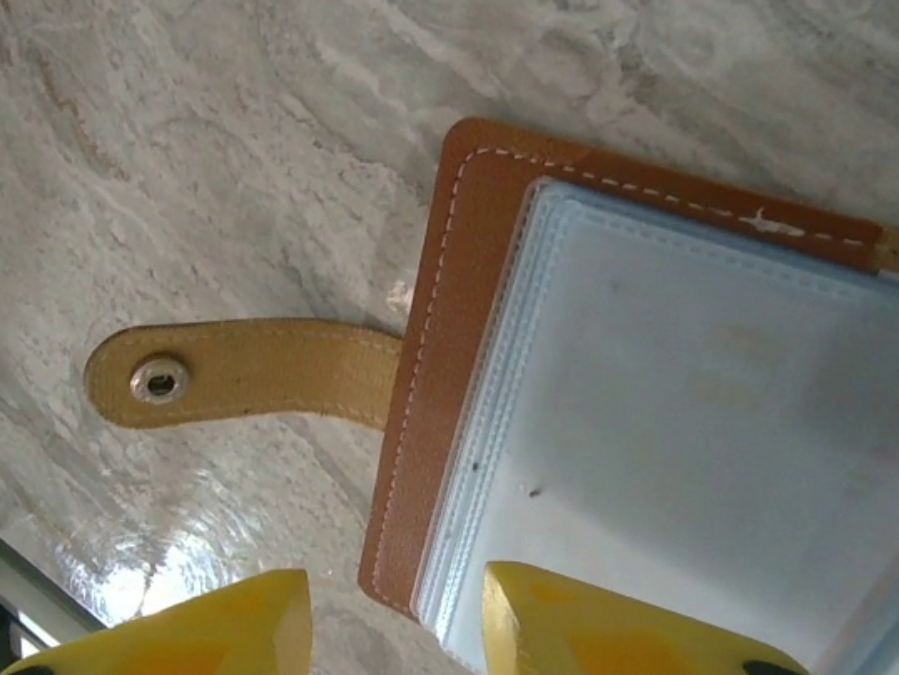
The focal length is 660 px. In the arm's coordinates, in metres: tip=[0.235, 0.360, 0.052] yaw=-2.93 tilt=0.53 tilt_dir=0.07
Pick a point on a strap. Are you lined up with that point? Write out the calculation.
Strap: at (166, 375)
Spot straight below the gripper: (474, 499)
Error right in the image ≈ -0.059 m
Error up in the image ≈ 0.018 m
Image right, in the arm's axes = (cos(yaw), sin(yaw)) = (cos(-2.93), sin(-2.93)) = (-0.978, -0.210)
Image up, in the arm's axes = (-sin(yaw), cos(yaw)) = (0.210, -0.978)
Move = error right × image right + error up × image up = -0.059 × (-0.978, -0.210) + 0.018 × (0.210, -0.978) = (0.061, -0.005) m
Target = tip + move = (0.235, 0.360) + (0.061, -0.005) = (0.296, 0.355) m
Distance to move = √(0.061² + (-0.005)²) = 0.061 m
Lined up (within 0.02 m)? 0.061 ≥ 0.02, so no
